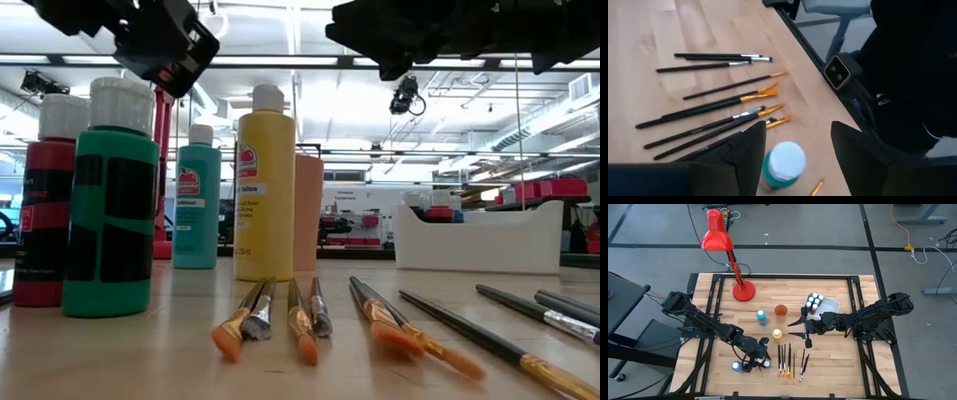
The separation between the fingertips and the white-capped green paint bottle at [782, 164] measures 3.5 centimeters.
